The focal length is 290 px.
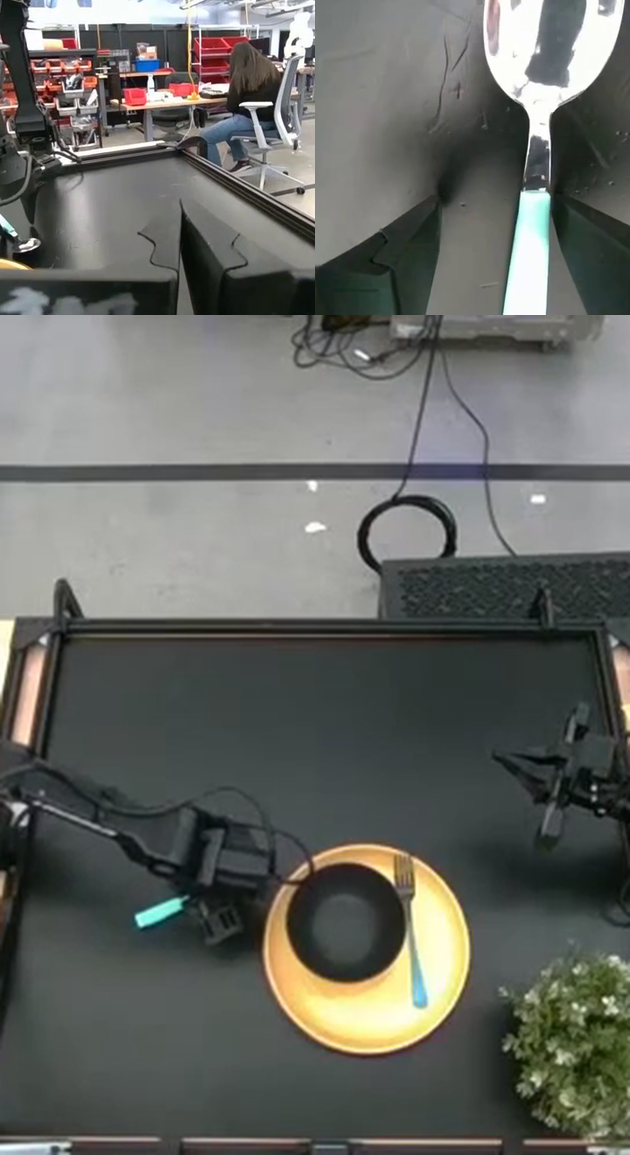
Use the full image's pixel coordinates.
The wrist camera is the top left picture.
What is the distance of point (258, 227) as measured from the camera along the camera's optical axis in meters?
0.456

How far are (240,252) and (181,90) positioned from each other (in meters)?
2.842

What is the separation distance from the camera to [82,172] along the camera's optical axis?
2.343ft

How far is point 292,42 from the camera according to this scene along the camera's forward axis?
312.5 cm

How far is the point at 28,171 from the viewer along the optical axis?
387 mm

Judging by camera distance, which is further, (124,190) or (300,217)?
(124,190)

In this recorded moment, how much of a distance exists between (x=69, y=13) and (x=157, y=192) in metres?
4.626

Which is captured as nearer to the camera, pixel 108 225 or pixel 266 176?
pixel 108 225

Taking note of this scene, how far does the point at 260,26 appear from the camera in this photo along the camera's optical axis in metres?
5.030

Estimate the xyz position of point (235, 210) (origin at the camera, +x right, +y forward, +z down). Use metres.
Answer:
(0.136, 0.515, 0.092)

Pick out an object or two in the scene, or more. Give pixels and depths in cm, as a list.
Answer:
- person (242, 96): 218.8 cm

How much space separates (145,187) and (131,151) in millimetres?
226

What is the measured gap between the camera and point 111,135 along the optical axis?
3.618 metres

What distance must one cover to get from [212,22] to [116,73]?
126.21 inches

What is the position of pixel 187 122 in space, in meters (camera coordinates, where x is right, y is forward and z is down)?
(0.361, 3.575, -0.421)

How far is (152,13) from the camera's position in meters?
4.761

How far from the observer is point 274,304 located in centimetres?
4.1

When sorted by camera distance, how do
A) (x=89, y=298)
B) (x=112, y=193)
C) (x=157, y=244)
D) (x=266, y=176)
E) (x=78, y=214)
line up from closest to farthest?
(x=89, y=298)
(x=157, y=244)
(x=78, y=214)
(x=112, y=193)
(x=266, y=176)
